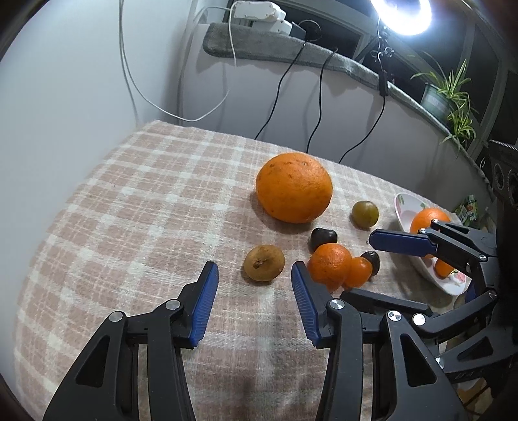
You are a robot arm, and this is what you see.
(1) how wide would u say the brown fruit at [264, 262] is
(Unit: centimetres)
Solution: Around 2.7 cm, I'd say.
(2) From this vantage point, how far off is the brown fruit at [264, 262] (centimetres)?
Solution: Roughly 13.2 cm.
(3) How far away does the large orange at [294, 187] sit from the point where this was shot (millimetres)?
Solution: I'd estimate 158 mm.
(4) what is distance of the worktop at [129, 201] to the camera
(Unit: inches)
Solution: Estimated at 6.3 in.
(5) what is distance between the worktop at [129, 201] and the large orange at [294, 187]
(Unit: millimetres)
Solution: approx 150 mm
